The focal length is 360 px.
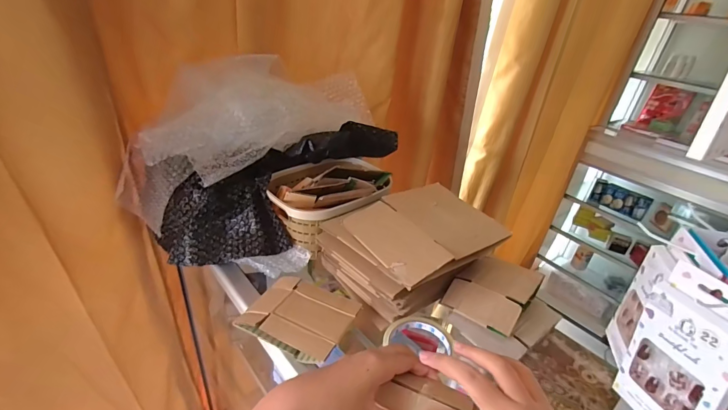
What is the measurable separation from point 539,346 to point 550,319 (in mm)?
1438

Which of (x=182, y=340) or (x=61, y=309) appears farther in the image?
(x=182, y=340)

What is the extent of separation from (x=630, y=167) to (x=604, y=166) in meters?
0.097

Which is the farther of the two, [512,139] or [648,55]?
[648,55]

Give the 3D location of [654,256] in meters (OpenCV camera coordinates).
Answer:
(0.270, 0.048, 0.330)

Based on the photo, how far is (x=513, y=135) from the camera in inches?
46.94

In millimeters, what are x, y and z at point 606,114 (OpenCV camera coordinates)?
(1105, -413, 1625)

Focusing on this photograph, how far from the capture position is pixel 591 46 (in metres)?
1.204

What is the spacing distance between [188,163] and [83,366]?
410mm

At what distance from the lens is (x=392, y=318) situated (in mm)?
477

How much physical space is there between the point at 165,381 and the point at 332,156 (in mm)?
719

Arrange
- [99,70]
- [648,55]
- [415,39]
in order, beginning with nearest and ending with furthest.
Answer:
[99,70] < [415,39] < [648,55]

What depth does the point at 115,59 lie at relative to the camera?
0.556 metres

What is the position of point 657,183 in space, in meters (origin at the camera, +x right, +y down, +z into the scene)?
(1.241, -0.090, 1.507)

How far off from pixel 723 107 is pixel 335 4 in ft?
2.258

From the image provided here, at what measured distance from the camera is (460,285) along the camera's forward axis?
520 mm

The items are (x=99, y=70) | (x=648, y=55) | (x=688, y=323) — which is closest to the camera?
(x=688, y=323)

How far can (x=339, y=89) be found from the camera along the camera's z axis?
0.760 metres

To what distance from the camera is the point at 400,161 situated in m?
1.019

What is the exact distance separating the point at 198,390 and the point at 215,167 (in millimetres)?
798

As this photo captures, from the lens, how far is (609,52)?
1302 millimetres

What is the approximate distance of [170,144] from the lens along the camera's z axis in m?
0.602

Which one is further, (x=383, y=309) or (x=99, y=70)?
(x=99, y=70)
